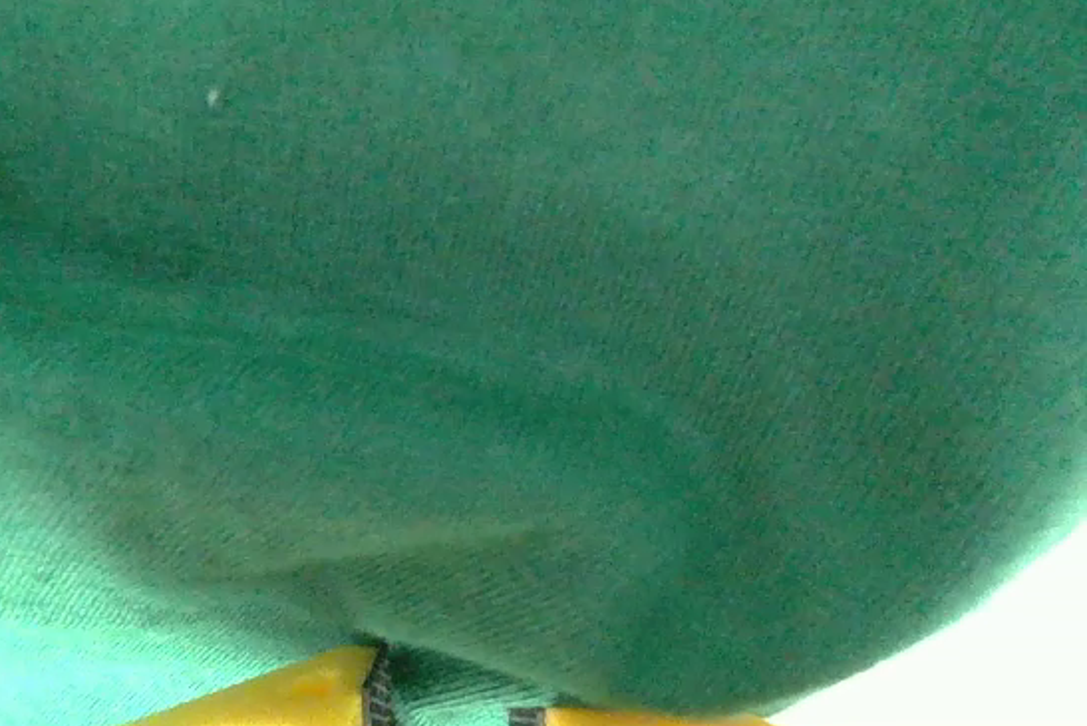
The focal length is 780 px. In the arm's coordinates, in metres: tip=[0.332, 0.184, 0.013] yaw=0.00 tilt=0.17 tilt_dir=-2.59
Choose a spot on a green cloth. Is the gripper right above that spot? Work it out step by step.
Green cloth: at (452, 287)
Going straight down, the gripper lands at: (458, 685)
Gap right in the picture ≈ -0.001 m
Gap up in the picture ≈ 0.052 m
Picture right, in the arm's axes = (cos(yaw), sin(yaw)) = (cos(0.00), sin(0.00)) = (1.000, 0.000)
Picture up, in the arm's axes = (-sin(yaw), cos(yaw)) = (0.000, 1.000)
Move = gap right × picture right + gap up × picture up = -0.001 × (1.000, 0.000) + 0.052 × (0.000, 1.000) = (-0.001, 0.052) m
Target = tip + move = (0.332, 0.184) + (-0.001, 0.052) = (0.331, 0.236) m
Distance to move = √((-0.001)² + 0.052²) = 0.052 m
Lined up (within 0.02 m)? 0.052 ≥ 0.02, so no
